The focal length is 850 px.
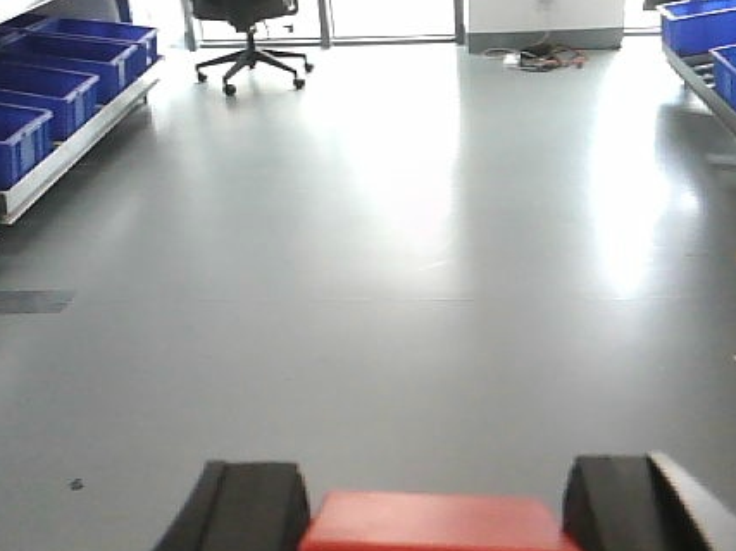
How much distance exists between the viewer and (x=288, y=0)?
4355 mm

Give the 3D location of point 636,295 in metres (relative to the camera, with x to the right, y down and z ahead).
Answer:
(0.722, 0.053, 2.245)

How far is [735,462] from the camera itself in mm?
1610

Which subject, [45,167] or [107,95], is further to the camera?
[107,95]

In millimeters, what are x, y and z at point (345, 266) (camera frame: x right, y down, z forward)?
(-65, -29, 2538)

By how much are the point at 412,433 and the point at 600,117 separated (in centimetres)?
237.1

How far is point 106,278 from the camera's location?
2580mm

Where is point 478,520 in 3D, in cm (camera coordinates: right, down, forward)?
(1.3, 2.9, 9.9)

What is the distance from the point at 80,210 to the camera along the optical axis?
10.119ft

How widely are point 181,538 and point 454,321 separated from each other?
6.914 feet

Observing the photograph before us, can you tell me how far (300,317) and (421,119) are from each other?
1.826 meters

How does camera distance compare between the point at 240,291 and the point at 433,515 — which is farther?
the point at 240,291

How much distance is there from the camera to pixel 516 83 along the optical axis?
4.300m

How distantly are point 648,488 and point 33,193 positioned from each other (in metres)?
2.899

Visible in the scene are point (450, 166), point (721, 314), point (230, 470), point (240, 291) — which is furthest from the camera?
point (450, 166)

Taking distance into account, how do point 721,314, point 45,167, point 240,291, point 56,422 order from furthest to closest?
point 45,167, point 240,291, point 721,314, point 56,422

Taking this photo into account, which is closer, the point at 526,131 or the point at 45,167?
the point at 45,167

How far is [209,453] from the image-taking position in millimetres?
1782

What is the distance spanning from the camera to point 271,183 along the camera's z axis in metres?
3.213

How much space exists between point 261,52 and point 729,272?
2.958m

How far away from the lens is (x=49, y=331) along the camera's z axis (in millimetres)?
2303

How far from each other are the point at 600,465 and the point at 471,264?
7.885 ft

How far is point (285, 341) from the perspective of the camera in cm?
216.6
